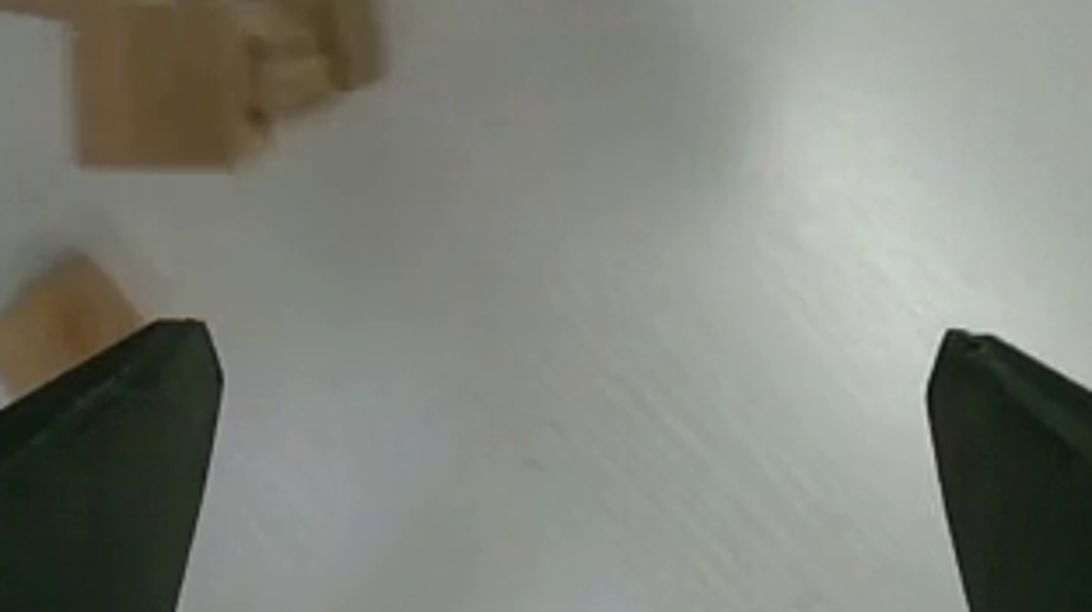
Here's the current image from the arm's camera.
### Would the tan wood block located at 162,68 be narrow enough to fit between fingers spread 6 centimetres apart?
yes

### left or right: which way must the tan wood block located at 162,68 shift to be centred horizontally in the frame?
right

